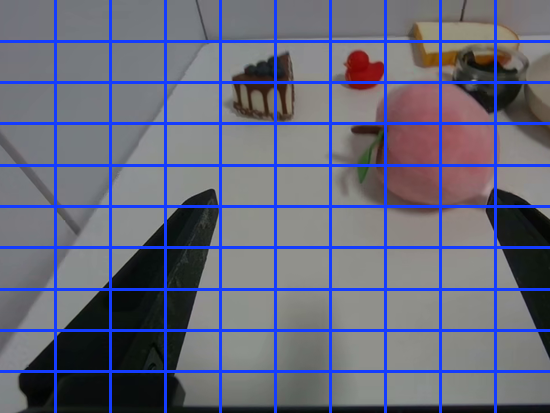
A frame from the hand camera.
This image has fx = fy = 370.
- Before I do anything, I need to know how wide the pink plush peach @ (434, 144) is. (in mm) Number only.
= 103
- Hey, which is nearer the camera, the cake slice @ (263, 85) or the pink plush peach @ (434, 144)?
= pink plush peach
